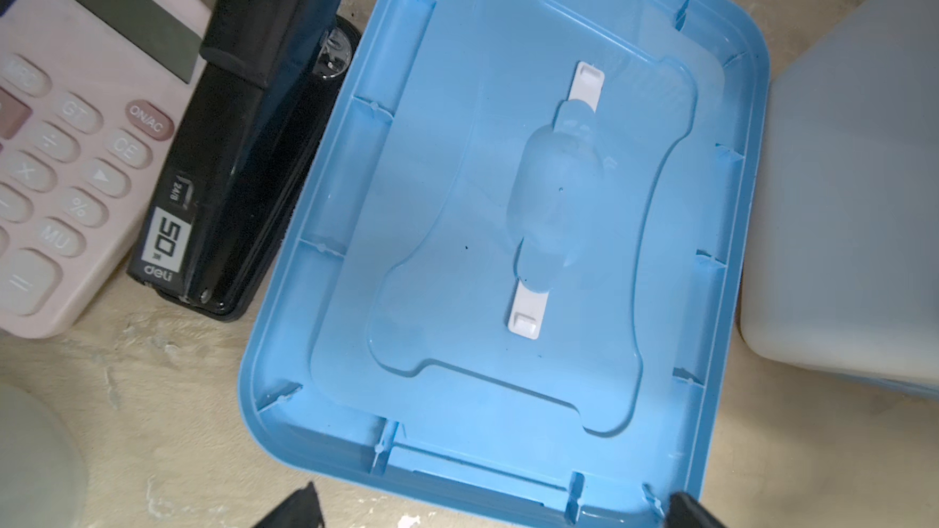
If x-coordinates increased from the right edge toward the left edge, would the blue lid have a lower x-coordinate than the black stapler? yes
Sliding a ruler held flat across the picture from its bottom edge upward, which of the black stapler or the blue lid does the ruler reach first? the blue lid
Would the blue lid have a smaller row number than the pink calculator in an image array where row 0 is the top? no
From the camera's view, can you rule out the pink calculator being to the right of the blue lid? yes
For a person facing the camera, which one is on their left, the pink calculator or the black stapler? the black stapler
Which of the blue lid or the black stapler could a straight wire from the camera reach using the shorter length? the black stapler
